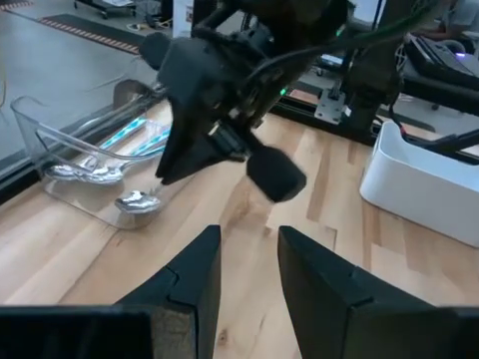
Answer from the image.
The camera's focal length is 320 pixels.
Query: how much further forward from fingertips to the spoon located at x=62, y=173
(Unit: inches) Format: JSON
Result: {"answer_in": 10.6}
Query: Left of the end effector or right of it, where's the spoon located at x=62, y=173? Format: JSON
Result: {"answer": "left"}
